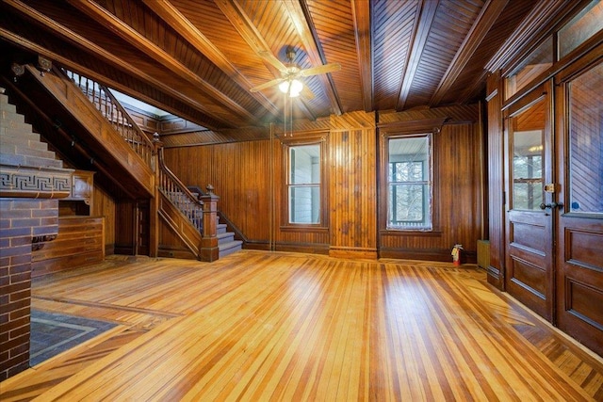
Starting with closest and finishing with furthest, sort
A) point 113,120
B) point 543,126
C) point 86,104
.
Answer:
point 543,126, point 86,104, point 113,120

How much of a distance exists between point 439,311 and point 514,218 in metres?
1.47

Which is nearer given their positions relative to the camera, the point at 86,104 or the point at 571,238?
the point at 571,238

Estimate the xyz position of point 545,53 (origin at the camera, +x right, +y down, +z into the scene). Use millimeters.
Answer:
(2435, -1479, 2393)

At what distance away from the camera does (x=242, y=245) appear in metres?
5.78

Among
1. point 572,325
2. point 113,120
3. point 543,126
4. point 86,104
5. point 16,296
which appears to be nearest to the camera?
point 16,296

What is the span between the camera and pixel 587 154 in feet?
6.44

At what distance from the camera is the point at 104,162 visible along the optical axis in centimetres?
438

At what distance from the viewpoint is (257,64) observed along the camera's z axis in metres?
3.18

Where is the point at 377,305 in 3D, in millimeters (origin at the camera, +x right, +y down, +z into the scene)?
(823, 1135, 2598)

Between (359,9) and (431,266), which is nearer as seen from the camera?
(359,9)

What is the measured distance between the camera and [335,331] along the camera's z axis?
2.06 m

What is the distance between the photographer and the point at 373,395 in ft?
4.51

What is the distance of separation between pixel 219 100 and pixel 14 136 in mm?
2697

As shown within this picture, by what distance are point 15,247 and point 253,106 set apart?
12.9 feet

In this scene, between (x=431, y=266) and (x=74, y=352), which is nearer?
(x=74, y=352)

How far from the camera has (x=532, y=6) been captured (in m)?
2.23

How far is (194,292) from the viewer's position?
9.75ft

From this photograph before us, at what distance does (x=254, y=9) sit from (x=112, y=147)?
3.41 meters

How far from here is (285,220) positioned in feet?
18.1

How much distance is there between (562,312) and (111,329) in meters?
3.95

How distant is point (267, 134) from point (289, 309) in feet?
13.8

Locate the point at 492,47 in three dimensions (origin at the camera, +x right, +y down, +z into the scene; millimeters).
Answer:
(2261, -1820, 2836)
